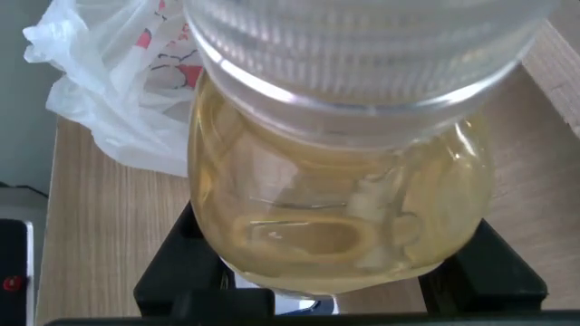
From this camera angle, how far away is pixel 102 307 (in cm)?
23.8

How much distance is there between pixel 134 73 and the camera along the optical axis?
0.983 ft

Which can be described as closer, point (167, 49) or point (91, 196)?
point (91, 196)

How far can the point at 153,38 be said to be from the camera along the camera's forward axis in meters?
0.318

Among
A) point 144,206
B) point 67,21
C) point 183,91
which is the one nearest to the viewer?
point 67,21

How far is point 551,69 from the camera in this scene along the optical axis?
0.669ft

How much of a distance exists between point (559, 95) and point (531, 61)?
33 millimetres

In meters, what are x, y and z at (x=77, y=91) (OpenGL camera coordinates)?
(-0.141, 0.048, -0.196)

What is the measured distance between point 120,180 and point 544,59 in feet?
1.211

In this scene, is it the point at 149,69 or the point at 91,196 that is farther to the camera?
the point at 149,69

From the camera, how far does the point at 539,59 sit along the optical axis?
0.210 meters

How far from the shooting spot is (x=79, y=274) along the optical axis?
24.2 centimetres

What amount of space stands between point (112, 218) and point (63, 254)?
44 mm

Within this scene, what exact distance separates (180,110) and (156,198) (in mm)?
114

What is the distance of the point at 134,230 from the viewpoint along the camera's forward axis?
0.904 ft

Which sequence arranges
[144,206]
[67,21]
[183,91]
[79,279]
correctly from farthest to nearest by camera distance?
[183,91] → [144,206] → [79,279] → [67,21]

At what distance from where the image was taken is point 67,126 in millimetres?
294

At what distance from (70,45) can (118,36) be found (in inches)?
2.49

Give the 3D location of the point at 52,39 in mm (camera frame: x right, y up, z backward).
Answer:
(-152, 80, -188)

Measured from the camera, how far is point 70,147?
285 mm

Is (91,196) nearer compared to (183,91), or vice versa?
(91,196)

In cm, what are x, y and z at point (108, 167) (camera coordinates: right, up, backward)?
(-17.9, -0.4, -29.2)
